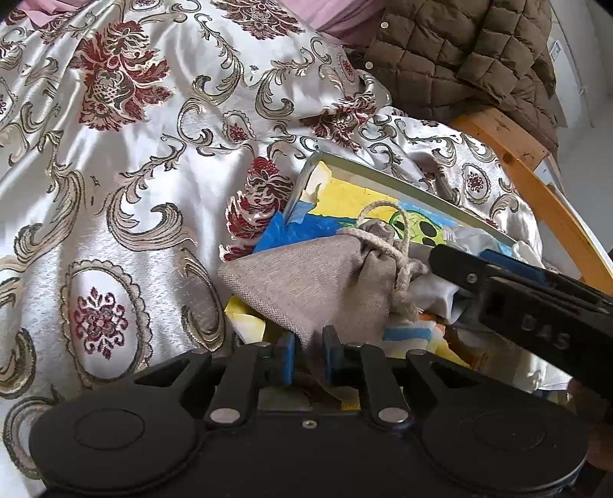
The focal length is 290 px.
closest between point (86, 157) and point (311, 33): point (86, 157)
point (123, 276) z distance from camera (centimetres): 16
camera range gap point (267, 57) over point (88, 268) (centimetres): 20
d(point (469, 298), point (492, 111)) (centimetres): 62
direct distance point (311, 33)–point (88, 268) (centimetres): 55
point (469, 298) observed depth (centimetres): 18
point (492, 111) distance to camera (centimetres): 52
